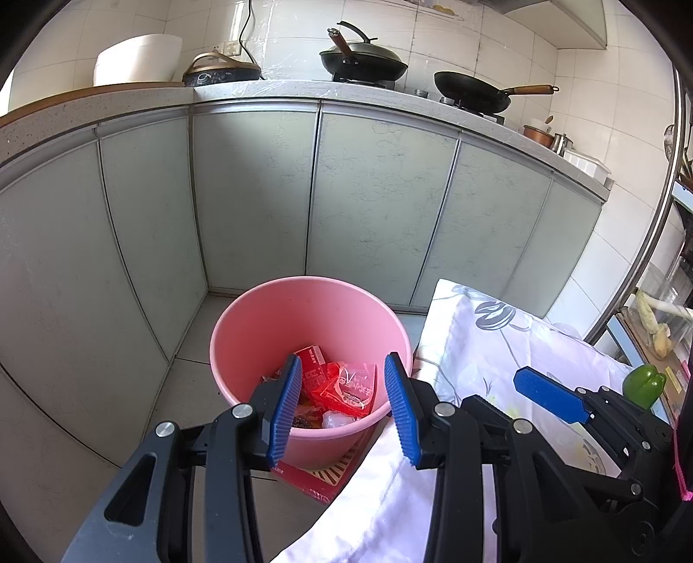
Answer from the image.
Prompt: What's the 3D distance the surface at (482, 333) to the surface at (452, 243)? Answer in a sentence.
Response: The distance of the surface at (482, 333) from the surface at (452, 243) is about 56.0 cm.

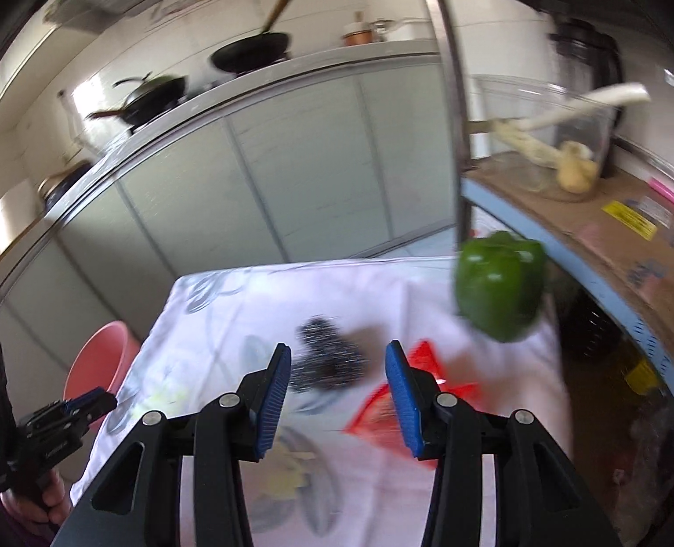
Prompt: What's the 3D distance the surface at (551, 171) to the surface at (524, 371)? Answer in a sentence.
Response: The distance of the surface at (551, 171) from the surface at (524, 371) is about 30.7 cm.

